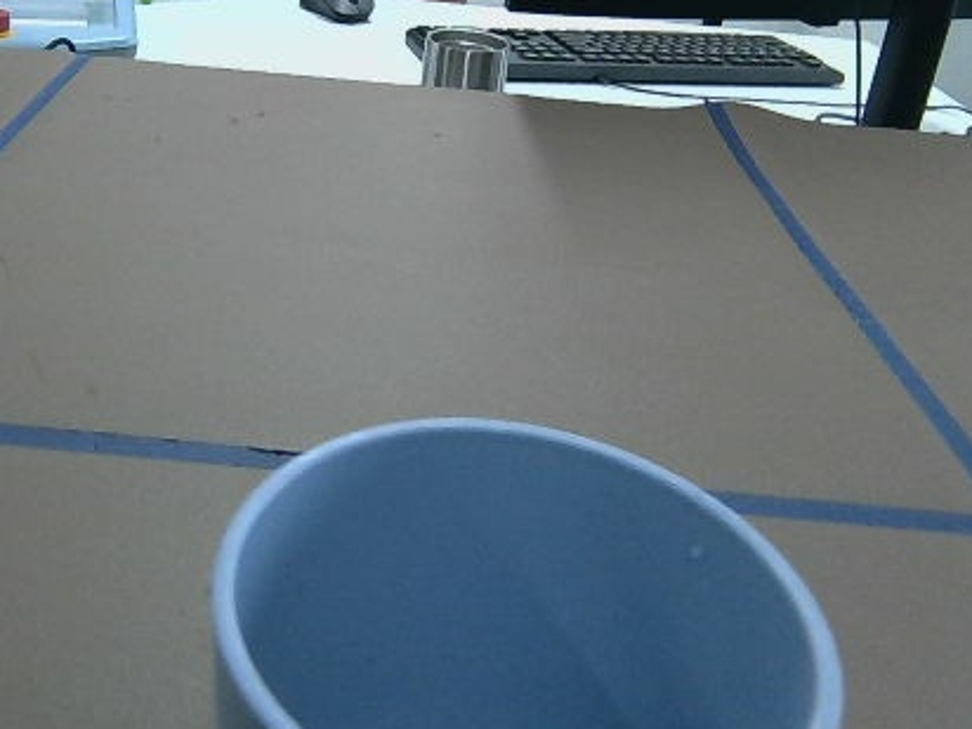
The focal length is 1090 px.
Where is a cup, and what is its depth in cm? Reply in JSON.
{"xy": [489, 621], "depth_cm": 18.4}
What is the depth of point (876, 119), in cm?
77.7
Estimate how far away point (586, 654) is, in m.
0.179
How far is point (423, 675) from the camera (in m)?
0.189
